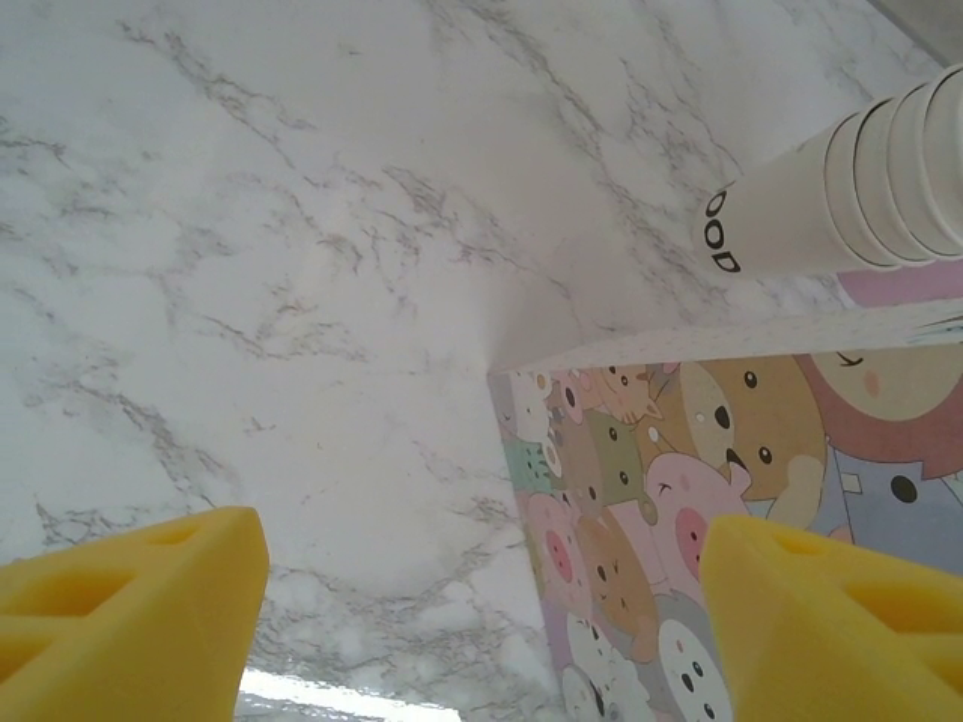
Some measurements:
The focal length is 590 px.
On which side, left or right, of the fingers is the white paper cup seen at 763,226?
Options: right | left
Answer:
right
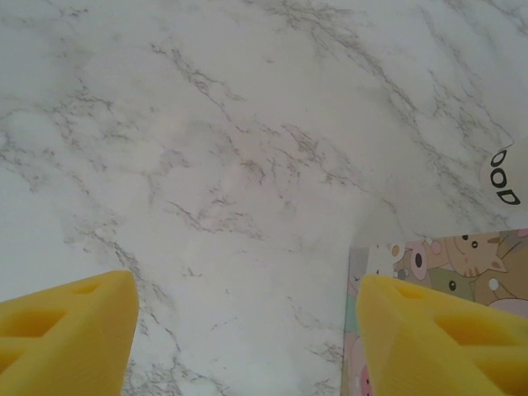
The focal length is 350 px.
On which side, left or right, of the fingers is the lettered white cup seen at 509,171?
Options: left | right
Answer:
right
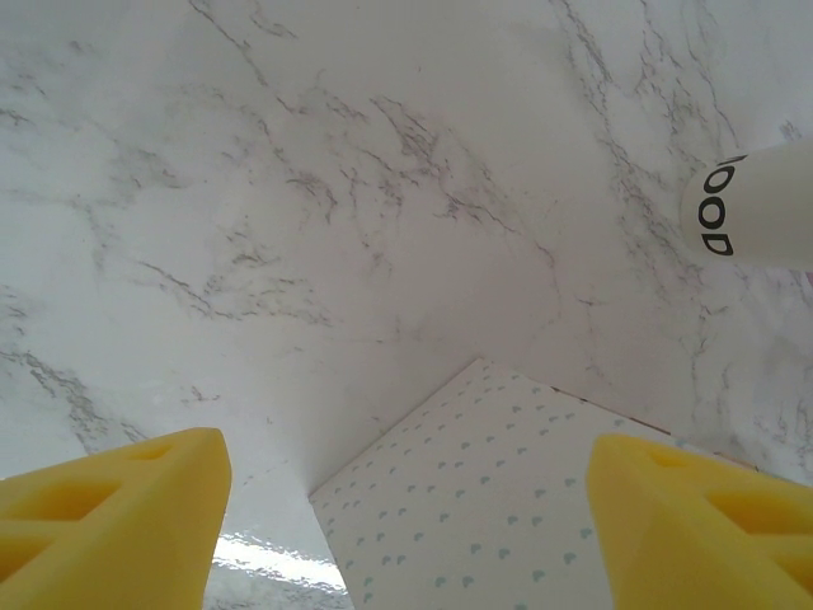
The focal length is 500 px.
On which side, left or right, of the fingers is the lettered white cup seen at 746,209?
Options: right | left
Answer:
right
